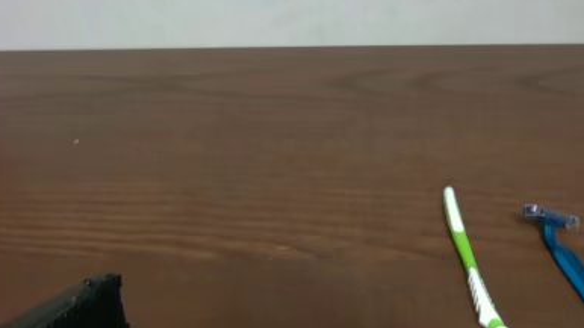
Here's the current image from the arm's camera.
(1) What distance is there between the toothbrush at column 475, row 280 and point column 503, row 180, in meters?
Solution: 0.114 meters
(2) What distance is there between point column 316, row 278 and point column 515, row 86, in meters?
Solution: 0.318 meters
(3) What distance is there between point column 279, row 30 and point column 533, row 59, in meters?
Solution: 0.307 meters
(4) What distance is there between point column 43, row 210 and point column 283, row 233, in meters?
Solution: 0.188 meters
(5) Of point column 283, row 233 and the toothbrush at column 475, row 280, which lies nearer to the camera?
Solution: The toothbrush at column 475, row 280
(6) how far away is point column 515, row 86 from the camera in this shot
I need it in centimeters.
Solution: 48.9 centimeters
